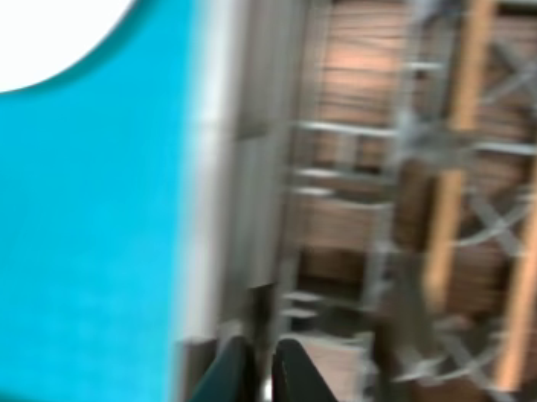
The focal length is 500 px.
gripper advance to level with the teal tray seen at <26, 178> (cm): 15.2
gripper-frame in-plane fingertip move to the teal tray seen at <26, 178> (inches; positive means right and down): [-4.6, 1.1]
